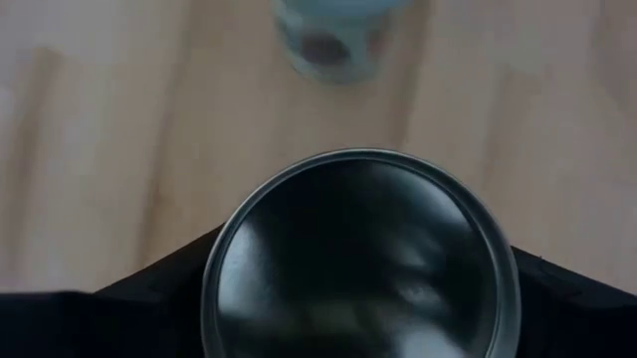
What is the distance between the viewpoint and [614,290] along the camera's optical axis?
63 millimetres

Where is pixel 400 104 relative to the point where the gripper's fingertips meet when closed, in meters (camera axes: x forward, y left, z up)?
(0.080, -0.037, 0.064)

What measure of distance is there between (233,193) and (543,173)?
7.23 inches

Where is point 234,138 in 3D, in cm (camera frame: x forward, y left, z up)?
(18.9, 5.1, 2.6)

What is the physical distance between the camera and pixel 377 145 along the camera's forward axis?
189 mm

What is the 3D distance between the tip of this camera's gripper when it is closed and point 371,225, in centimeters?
3.5

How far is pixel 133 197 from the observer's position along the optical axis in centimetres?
18.9

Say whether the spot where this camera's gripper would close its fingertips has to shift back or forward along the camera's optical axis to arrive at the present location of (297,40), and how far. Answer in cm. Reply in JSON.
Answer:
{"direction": "forward", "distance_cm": 2.4}

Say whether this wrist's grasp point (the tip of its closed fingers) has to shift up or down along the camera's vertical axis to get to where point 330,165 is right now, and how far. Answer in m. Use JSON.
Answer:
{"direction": "up", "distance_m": 0.023}

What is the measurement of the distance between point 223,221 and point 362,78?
11.6cm

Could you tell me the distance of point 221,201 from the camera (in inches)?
7.44

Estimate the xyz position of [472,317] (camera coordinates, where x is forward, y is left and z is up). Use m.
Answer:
(0.069, -0.033, -0.029)

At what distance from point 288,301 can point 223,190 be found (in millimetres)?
128

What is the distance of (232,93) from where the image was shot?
189 mm

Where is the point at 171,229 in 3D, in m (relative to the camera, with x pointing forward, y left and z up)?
(0.189, 0.088, -0.028)

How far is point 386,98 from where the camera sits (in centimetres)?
18.9

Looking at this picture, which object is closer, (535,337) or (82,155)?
(535,337)

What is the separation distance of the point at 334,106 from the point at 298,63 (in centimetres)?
3.4

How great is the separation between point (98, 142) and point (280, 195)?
172 millimetres

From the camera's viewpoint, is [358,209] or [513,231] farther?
[513,231]

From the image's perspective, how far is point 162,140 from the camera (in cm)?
18.9

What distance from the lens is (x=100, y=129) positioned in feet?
0.622

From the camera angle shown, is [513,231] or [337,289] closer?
[337,289]

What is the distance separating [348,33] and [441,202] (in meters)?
0.078

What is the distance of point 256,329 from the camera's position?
70 millimetres
